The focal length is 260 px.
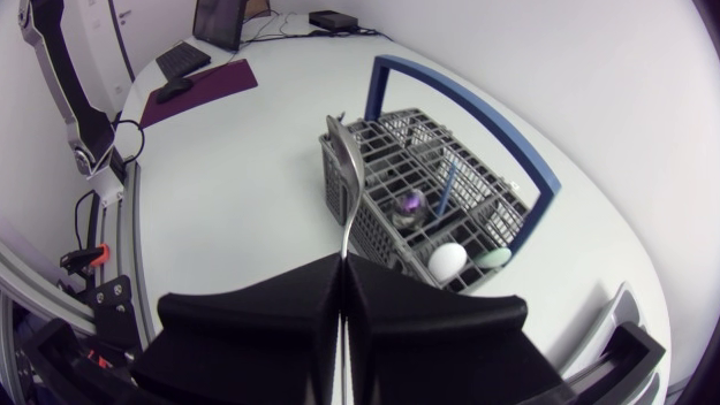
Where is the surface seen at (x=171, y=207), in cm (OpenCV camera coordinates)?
(-30.7, 1.2, 34.8)

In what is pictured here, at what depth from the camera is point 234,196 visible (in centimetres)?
37.2

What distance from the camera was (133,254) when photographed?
0.262 meters

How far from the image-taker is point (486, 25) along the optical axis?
1.758ft

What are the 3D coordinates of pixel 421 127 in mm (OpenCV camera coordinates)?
(76, -93, 310)

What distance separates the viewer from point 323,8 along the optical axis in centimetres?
112.1

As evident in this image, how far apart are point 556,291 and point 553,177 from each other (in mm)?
280

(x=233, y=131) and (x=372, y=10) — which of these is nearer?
(x=233, y=131)

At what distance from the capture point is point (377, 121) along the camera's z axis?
0.303m

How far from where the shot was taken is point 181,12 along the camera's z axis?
58.43 inches

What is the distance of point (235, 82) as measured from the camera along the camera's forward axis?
0.601 meters

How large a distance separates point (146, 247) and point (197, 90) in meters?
0.494

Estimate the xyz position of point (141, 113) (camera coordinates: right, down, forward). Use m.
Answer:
(-0.623, -0.248, 0.521)

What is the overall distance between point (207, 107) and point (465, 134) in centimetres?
59.6

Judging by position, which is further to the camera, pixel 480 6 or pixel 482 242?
pixel 480 6

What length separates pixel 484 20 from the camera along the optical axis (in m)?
0.530

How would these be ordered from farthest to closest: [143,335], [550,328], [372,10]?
[372,10], [550,328], [143,335]

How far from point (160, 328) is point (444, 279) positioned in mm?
338

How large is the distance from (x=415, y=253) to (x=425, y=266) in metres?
0.017

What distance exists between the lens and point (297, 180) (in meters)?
0.400

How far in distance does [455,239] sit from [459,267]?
0.047 meters

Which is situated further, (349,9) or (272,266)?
(349,9)

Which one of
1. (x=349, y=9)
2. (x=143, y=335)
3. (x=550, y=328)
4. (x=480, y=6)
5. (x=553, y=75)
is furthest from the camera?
(x=349, y=9)
